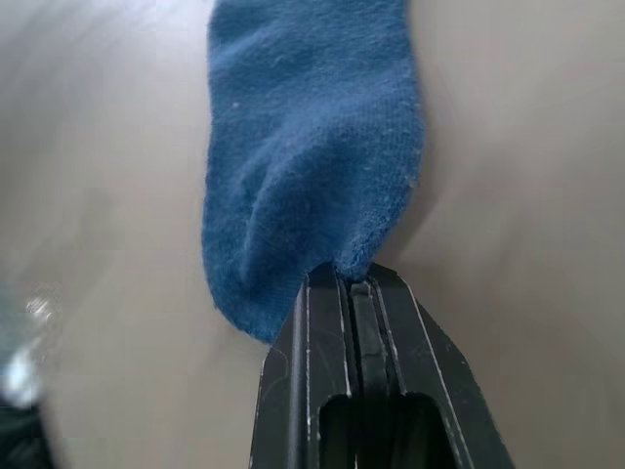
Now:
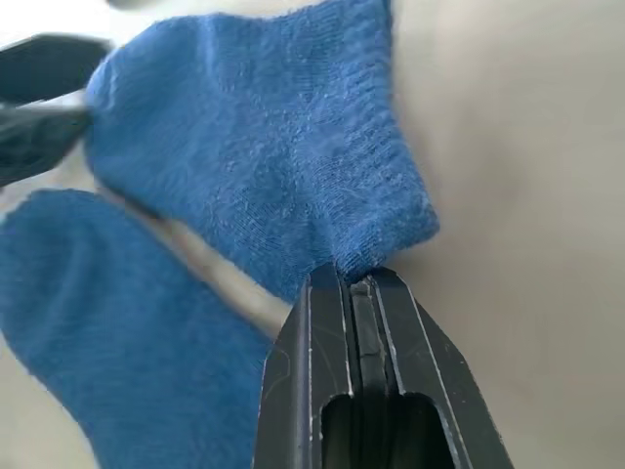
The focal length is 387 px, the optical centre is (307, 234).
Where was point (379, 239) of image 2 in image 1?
moved
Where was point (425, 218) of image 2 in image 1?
moved
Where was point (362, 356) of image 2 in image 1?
on the gripper
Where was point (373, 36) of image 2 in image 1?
out of view
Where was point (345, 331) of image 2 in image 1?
on the gripper
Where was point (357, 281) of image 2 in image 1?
on the gripper
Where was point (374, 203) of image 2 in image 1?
moved
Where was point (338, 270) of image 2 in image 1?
on the gripper
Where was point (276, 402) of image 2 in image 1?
on the gripper
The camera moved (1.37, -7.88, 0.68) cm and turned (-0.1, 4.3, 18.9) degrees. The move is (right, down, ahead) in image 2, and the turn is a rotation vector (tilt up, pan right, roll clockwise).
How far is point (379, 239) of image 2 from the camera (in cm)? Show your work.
Same point in image 1: it moved, so can't triangulate
Estimated depth ≈ 8.4 cm
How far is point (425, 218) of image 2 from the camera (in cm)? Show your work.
Same point in image 1: it moved, so can't triangulate
Estimated depth ≈ 8.7 cm
